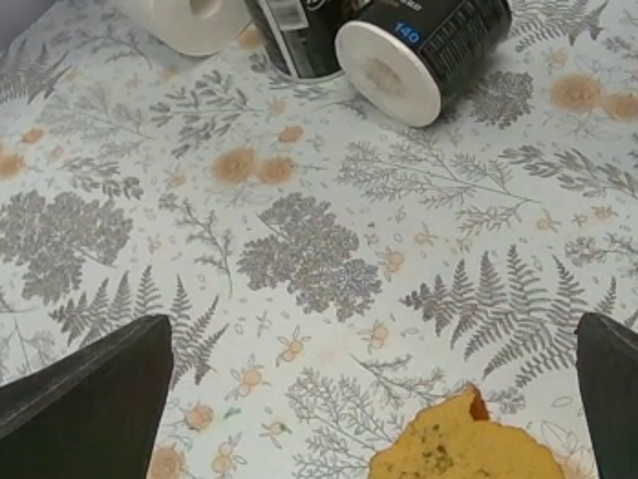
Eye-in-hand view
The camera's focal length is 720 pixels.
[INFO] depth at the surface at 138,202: 63 centimeters
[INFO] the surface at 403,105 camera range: 56 centimeters
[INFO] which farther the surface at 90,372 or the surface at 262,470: the surface at 262,470
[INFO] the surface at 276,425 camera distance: 48 centimeters
